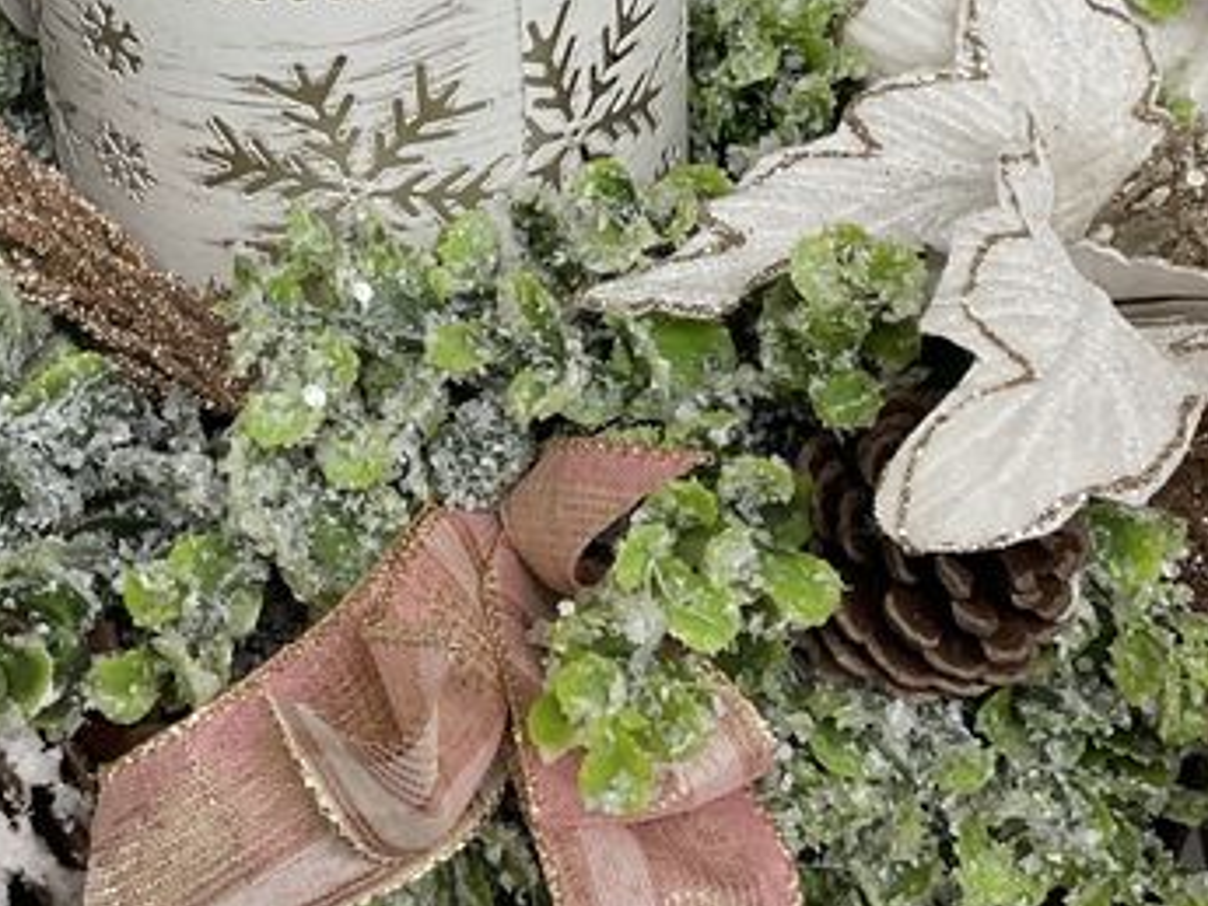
<question>gripper aperture needed for the gold glitter pine cone at (926, 589)?</question>
<answer>6.5 cm</answer>
<question>How far off is the gold glitter pine cone at (926, 589) from whoever took this picture?</question>
<answer>67.5 cm</answer>
